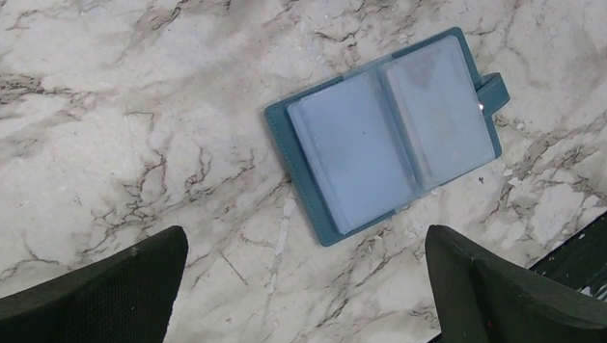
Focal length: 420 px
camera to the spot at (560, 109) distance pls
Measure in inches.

I'd estimate 13.0 in.

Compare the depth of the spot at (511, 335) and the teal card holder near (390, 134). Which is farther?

The teal card holder near (390, 134).

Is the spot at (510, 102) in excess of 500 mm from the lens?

No.

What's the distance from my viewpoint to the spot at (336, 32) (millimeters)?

284 mm or so.

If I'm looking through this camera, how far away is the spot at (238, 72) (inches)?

That's 10.7 in.

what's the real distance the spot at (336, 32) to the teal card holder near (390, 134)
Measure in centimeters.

approx 7.8 cm

